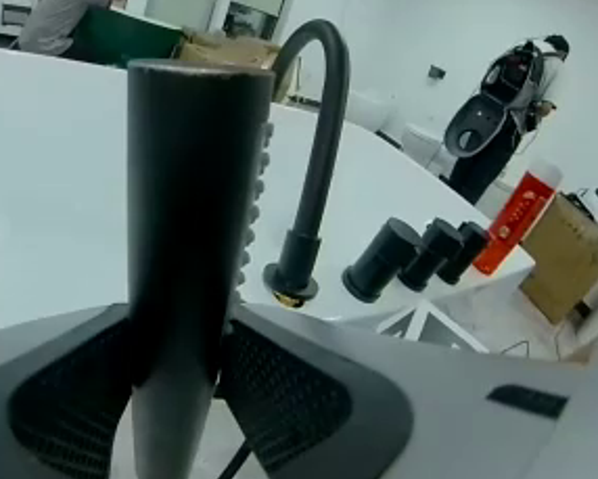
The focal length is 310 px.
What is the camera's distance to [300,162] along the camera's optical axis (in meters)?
1.10

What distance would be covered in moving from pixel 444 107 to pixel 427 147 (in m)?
0.85

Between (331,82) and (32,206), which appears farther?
(32,206)

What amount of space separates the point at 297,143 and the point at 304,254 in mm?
816

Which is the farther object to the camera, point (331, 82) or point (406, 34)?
point (406, 34)

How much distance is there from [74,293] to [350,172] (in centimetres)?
99.9

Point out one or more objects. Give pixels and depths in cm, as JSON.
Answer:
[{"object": "curved black tap", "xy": [316, 178], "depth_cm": 30.0}]

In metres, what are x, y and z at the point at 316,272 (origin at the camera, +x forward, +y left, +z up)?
(0.374, -0.020, -0.037)

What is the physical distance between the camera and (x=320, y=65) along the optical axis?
12.588 ft

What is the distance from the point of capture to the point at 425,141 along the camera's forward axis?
3021mm

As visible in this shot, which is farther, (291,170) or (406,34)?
(406,34)

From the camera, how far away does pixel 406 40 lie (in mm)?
3683

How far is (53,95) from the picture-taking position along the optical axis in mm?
549

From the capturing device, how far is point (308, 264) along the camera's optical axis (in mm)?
312

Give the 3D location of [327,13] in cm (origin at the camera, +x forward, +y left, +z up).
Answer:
(337.6, -53.8, 265.2)

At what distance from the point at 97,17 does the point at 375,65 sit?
3586mm

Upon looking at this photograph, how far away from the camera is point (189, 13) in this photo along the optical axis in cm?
274.8

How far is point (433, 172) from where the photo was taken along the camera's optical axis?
3.36 metres
